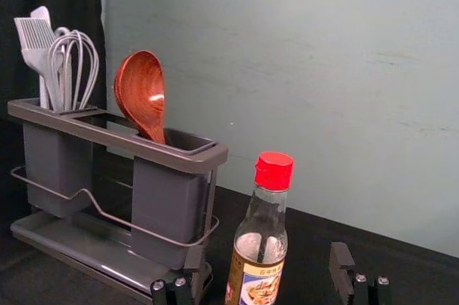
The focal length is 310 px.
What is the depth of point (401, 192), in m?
0.766
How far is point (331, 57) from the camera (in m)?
0.751
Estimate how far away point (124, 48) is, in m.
0.944
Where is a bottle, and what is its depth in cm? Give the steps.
Position in the image: (259, 251)
Edge pixels: (235, 234), (287, 243)
Apparent size = sqrt((287 - 235)^2 + (243 - 234)^2) = 53 px
True size ≈ 4.3 cm
Distance from the camera = focal length * true size / apparent size = 310 * 4.3 / 53 = 25.2 cm
